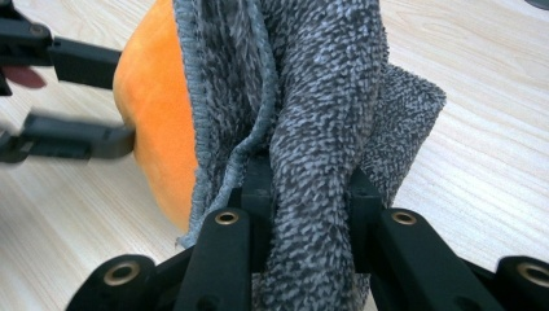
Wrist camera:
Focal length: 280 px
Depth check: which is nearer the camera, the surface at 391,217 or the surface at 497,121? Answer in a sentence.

Of the surface at 391,217 and the surface at 497,121, the lower depth value goes to the surface at 391,217.

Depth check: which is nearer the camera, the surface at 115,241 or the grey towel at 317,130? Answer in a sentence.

Of the surface at 115,241 and the grey towel at 317,130, the lower depth value goes to the grey towel at 317,130.

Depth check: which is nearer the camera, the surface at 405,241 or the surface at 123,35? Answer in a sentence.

Of the surface at 405,241 and the surface at 123,35, the lower depth value goes to the surface at 405,241.

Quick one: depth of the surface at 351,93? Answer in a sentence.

From the lens, the surface at 351,93 is about 3.1 in away.

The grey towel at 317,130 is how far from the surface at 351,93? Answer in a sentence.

The actual distance between the surface at 351,93 and the grey towel at 317,130 is close to 0.6 in.

